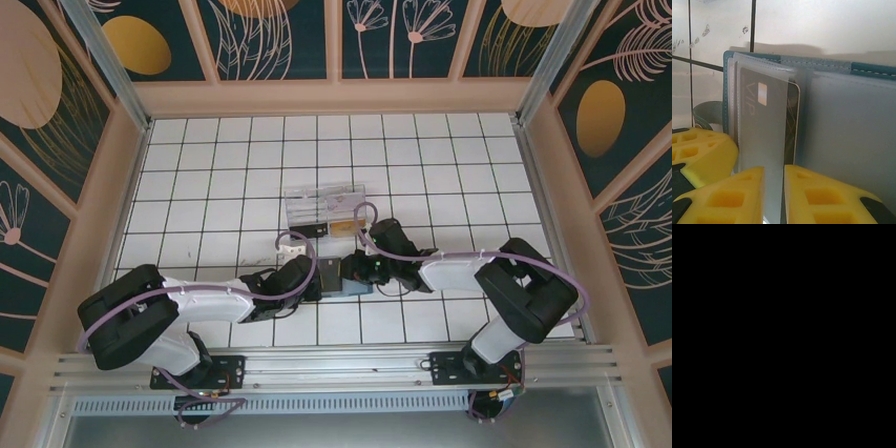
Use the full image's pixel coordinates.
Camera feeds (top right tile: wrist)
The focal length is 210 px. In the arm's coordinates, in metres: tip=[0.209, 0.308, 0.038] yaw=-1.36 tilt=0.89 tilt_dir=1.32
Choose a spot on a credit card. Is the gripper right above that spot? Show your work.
Credit card: at (762, 123)
Going straight down, the gripper lands at: (802, 164)
Error right in the picture ≈ -0.024 m
Error up in the picture ≈ 0.018 m
Picture right, in the arm's axes = (cos(yaw), sin(yaw)) = (cos(-1.36), sin(-1.36)) = (0.209, -0.978)
Picture up, in the arm's axes = (-sin(yaw), cos(yaw)) = (0.978, 0.209)
Move = error right × picture right + error up × picture up = -0.024 × (0.209, -0.978) + 0.018 × (0.978, 0.209) = (0.013, 0.027) m
New position = tip + move = (0.209, 0.308) + (0.013, 0.027) = (0.222, 0.335) m
Length of the move = √(0.013² + 0.027²) = 0.030 m
Lined up (within 0.02 m)? 0.030 ≥ 0.02, so no
